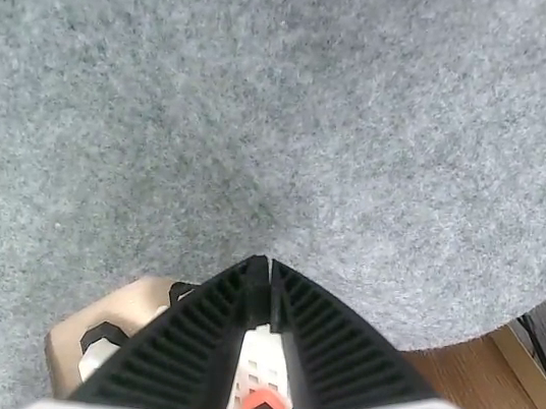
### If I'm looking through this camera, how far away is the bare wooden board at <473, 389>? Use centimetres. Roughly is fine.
About 33 centimetres from the camera.

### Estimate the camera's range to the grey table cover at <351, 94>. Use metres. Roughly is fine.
Around 0.18 metres.

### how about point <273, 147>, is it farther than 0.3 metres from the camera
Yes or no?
No.

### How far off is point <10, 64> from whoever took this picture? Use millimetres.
Its depth is about 192 millimetres.

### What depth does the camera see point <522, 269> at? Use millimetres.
Roughly 200 millimetres from the viewpoint.

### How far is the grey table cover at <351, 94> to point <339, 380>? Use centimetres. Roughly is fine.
Somewhere around 12 centimetres.

